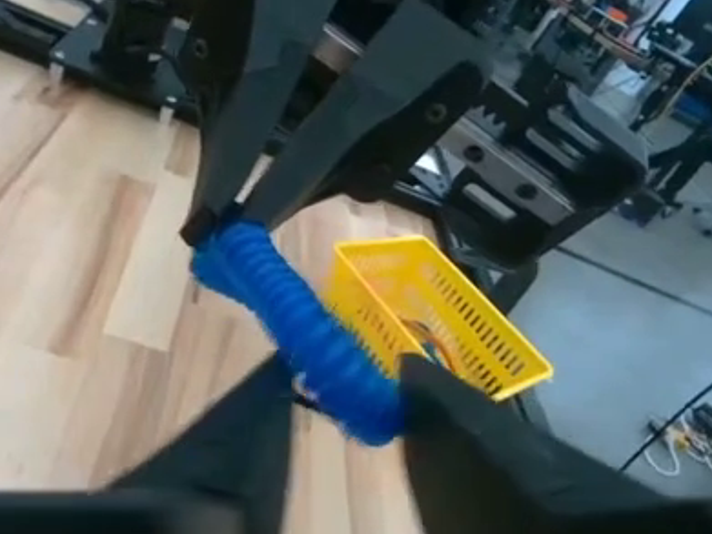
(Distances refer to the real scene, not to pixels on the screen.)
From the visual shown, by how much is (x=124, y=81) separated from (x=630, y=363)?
2.534 m

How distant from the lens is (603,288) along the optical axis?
10.101 ft

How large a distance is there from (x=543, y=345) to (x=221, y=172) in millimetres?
2391

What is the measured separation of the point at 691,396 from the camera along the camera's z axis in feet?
8.583

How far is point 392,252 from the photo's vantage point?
1.582 feet

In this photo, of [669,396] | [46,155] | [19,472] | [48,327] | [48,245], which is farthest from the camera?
[669,396]

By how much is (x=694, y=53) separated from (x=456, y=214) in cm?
457.1

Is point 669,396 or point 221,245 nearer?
point 221,245

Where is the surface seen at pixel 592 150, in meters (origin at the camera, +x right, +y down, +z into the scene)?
(0.065, -0.032, 0.170)

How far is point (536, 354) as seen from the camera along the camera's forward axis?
1.454 feet

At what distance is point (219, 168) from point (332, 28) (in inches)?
2.75

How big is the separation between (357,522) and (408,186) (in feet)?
1.374

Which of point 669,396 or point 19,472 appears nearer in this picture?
point 19,472

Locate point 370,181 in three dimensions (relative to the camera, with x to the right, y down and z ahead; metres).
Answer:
(0.004, -0.025, 0.174)

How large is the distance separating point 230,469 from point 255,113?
0.082 metres

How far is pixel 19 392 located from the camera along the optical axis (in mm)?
287

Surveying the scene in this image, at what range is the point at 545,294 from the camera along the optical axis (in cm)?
271.4

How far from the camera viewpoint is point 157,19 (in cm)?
53.9

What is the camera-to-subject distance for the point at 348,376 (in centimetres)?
9.2

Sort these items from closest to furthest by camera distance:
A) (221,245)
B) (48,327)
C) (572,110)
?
(221,245), (572,110), (48,327)

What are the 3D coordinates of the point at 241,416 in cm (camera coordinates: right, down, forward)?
(-1.5, 1.9, 7.5)

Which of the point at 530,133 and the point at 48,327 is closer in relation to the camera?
the point at 530,133

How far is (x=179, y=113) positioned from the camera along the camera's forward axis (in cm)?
57.8
